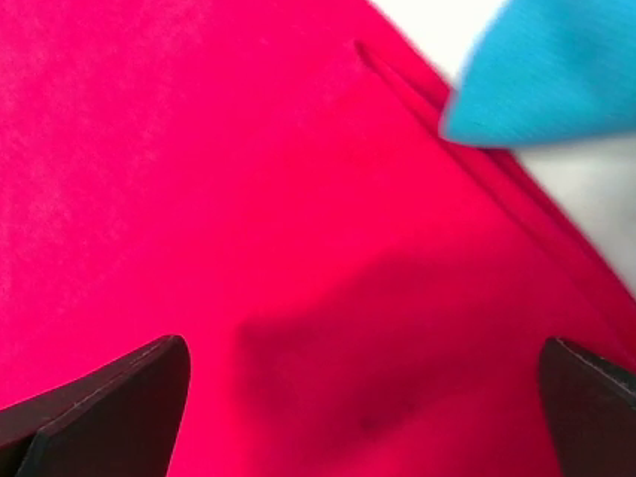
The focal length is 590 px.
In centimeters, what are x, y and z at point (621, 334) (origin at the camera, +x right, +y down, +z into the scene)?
(7.7, 2.4, 14.2)

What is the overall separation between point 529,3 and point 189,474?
158 millimetres

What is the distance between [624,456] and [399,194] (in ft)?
0.293

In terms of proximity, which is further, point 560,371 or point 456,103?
point 456,103

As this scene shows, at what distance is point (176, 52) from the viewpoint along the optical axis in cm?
18.9

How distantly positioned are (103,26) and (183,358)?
0.116 meters

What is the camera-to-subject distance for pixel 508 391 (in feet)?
0.492

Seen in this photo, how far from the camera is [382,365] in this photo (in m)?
0.160

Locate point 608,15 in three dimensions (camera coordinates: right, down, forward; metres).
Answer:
(0.059, -0.045, 0.116)

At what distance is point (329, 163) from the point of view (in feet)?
0.555

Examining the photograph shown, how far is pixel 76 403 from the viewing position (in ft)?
0.329

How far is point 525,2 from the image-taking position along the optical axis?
5.27 inches

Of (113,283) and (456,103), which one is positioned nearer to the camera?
(456,103)

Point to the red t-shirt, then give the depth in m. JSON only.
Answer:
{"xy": [186, 166], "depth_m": 0.185}

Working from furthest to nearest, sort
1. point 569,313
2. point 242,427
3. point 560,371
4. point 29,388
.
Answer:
point 29,388, point 242,427, point 569,313, point 560,371

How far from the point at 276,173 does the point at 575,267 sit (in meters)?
0.087

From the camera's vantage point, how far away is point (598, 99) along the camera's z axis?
12.0cm

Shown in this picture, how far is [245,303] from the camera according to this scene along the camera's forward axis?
0.573ft
